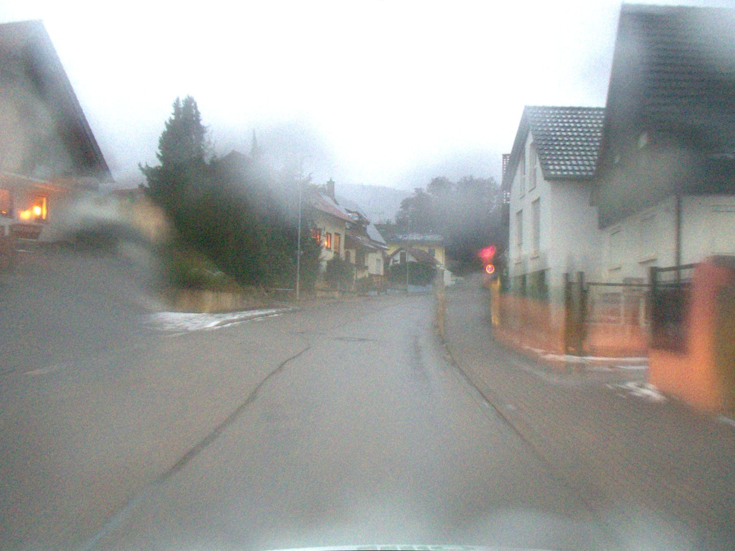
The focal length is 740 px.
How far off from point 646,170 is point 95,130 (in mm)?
29458

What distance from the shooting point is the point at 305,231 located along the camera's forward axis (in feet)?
150

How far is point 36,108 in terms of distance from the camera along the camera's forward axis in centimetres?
3792

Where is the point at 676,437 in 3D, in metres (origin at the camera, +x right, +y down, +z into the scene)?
(2.91, 1.46, 6.95)

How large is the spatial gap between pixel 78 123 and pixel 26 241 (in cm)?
976

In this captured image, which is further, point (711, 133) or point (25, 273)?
point (25, 273)

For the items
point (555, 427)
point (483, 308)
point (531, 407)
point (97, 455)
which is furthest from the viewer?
point (483, 308)

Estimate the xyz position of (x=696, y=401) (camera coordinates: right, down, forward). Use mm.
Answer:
(3787, 1376, 8491)

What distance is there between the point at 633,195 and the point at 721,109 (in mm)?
3464

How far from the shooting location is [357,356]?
1465 centimetres

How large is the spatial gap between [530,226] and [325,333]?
14569 mm

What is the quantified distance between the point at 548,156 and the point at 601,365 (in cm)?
1729

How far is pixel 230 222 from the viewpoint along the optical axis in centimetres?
3187

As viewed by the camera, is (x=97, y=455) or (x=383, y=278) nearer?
(x=97, y=455)

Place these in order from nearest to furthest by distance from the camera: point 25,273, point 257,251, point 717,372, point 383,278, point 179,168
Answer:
point 717,372 → point 25,273 → point 257,251 → point 179,168 → point 383,278

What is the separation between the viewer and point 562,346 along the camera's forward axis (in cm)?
1532

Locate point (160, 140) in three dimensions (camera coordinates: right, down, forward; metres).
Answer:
(-10.58, -6.56, 38.00)

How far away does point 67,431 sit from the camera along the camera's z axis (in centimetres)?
709

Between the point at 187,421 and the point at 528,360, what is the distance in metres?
7.50

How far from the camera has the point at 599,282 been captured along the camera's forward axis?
27.8m

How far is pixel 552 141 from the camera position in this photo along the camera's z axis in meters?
29.2

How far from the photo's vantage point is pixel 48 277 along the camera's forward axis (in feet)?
102

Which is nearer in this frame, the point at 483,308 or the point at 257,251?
the point at 257,251
